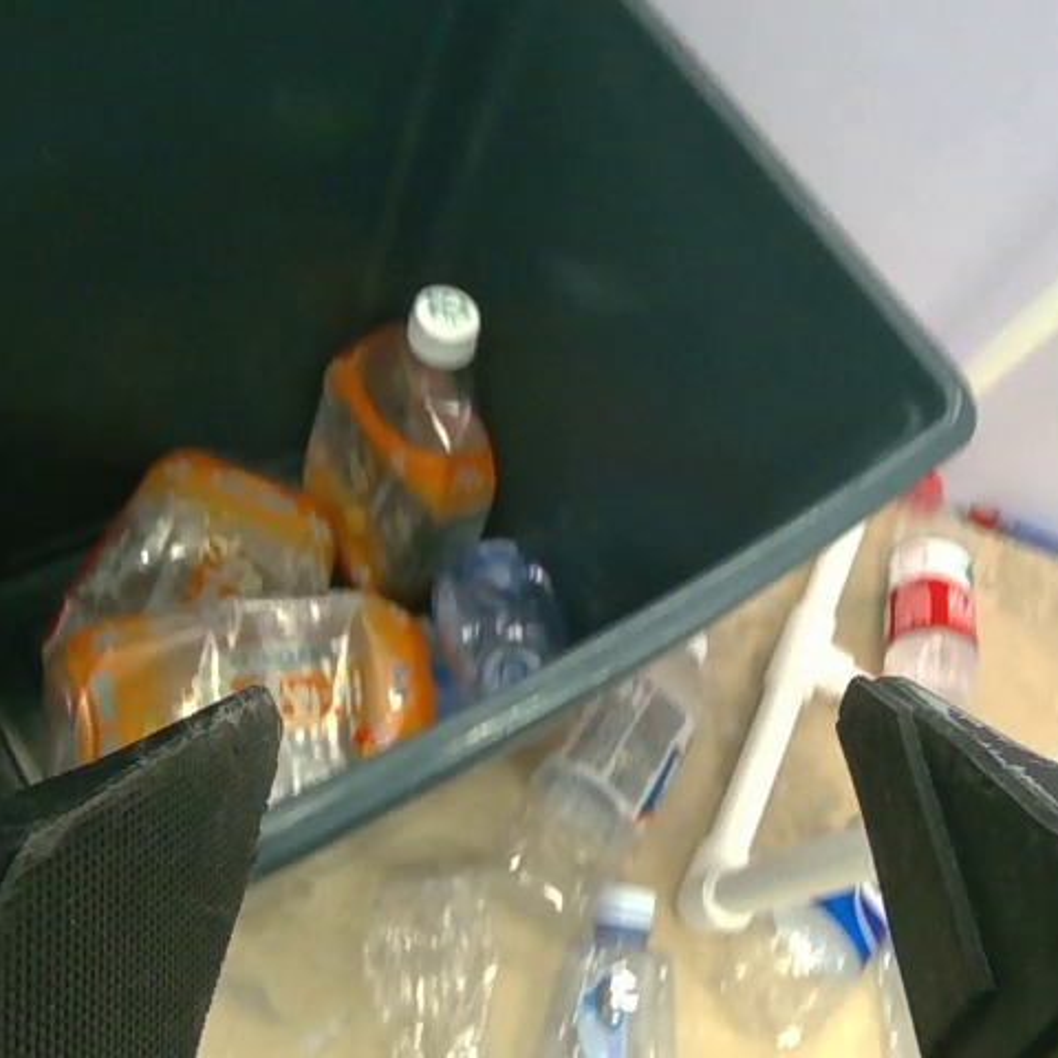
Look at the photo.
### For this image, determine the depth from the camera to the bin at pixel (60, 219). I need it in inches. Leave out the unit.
13.8

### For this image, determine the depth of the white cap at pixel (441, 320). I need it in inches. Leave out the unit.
16.6

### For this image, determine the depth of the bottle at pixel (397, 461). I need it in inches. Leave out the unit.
18.0

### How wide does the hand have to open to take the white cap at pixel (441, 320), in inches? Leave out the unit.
1.2

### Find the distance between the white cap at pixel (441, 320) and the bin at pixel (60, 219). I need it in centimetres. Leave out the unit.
14.9

